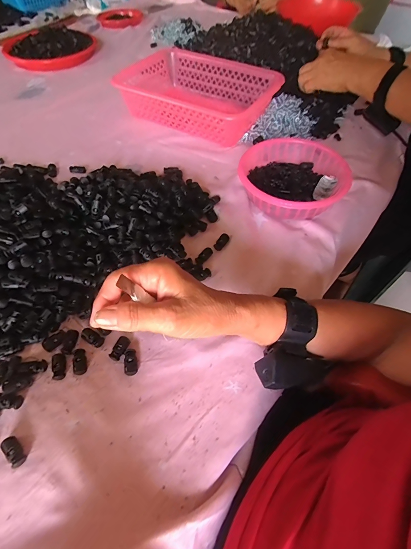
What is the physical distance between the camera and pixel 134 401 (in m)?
0.312

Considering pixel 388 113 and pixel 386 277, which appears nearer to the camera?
pixel 388 113

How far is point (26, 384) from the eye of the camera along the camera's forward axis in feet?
1.037

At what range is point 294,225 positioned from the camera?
0.453 m

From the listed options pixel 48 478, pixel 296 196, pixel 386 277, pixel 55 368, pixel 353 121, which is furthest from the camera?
pixel 386 277

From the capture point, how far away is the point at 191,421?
29.9 cm

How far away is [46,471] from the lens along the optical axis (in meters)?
0.275

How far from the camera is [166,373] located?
0.327 meters

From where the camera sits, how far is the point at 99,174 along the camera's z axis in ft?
1.530

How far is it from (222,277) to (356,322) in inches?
6.66

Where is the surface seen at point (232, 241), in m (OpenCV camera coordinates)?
(0.040, -0.048, 0.434)

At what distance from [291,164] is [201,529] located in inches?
20.21

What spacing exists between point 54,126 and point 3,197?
0.798 ft

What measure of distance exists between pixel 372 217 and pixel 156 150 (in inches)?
16.11

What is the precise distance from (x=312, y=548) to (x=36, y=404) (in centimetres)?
27.7

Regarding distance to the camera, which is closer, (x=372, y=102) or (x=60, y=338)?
(x=60, y=338)

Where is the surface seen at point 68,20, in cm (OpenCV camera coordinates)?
(-46.7, -86.7, 101.0)

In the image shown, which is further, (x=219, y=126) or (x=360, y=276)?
(x=360, y=276)

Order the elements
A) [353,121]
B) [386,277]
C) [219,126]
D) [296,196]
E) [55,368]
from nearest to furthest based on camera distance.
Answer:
[55,368], [296,196], [219,126], [353,121], [386,277]

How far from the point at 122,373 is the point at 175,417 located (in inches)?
2.99

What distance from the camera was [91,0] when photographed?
998 mm

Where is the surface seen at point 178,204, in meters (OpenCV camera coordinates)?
(-0.041, -0.106, 0.449)

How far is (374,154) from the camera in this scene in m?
0.549
